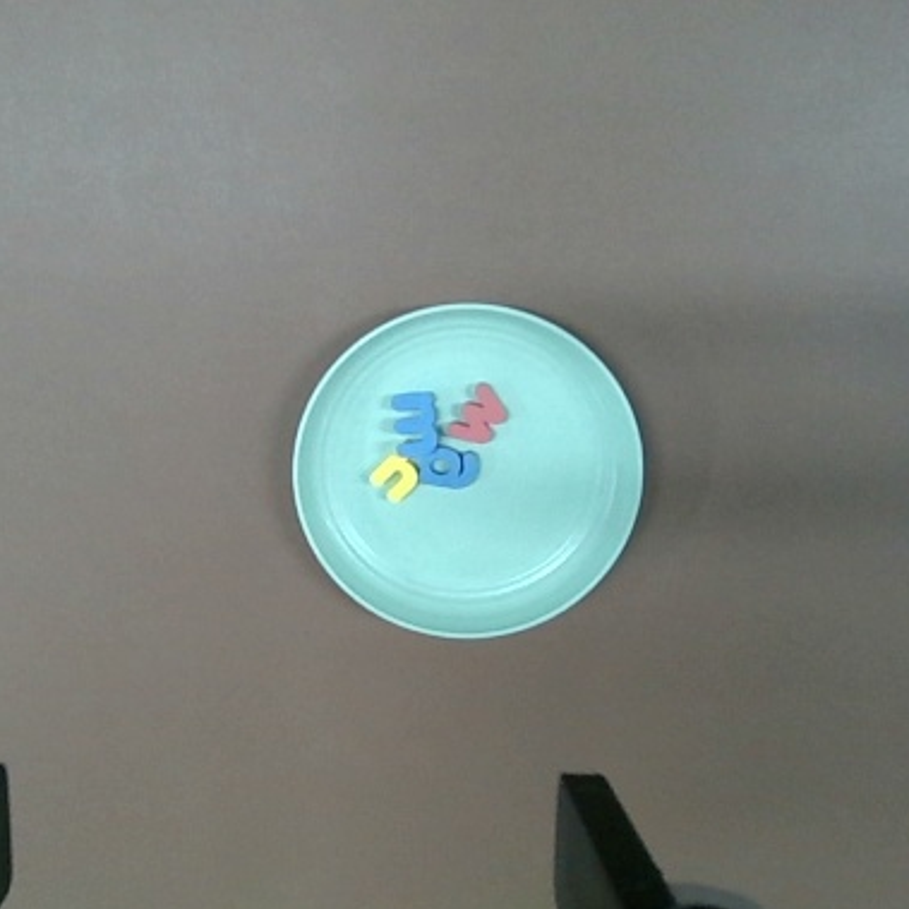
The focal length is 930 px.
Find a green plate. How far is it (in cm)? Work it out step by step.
Location: (483, 560)
Edges: (293, 471), (641, 471)
Apparent size = 641 - 293 = 348 px
Real size ≈ 19.8 cm
Depth = focal length · real size / apparent size = 930 · 19.8 / 348 = 52.9 cm
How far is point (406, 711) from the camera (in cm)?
60.3
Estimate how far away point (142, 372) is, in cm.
55.9
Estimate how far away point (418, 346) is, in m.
0.534
